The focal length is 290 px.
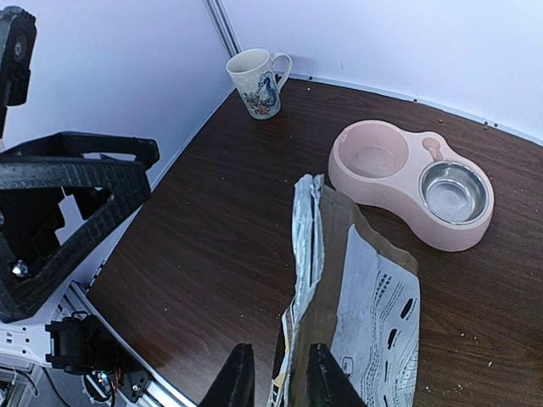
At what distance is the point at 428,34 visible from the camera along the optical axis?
442 mm

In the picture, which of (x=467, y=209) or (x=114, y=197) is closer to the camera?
(x=114, y=197)

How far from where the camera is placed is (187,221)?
21.26 inches

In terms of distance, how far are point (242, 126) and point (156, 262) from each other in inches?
13.76

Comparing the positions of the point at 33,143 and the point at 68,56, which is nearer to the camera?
the point at 33,143

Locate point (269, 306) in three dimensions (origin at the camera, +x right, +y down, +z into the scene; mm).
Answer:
(-10, 159, 419)

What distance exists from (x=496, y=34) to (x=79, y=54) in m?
0.771

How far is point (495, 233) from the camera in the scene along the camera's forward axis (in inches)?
14.87

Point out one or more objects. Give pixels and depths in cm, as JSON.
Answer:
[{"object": "white printed mug", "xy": [259, 80], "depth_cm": 53.8}]

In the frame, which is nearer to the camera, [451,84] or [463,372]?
[463,372]

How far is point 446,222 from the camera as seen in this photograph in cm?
36.4

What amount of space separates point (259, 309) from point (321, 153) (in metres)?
0.306

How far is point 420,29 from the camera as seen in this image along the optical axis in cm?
44.2

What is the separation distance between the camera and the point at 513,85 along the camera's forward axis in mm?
402

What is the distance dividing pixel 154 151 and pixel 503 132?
63.9 cm

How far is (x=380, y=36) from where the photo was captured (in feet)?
1.656

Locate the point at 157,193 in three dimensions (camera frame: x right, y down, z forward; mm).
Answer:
(-261, -18, 600)

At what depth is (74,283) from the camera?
1.732 feet
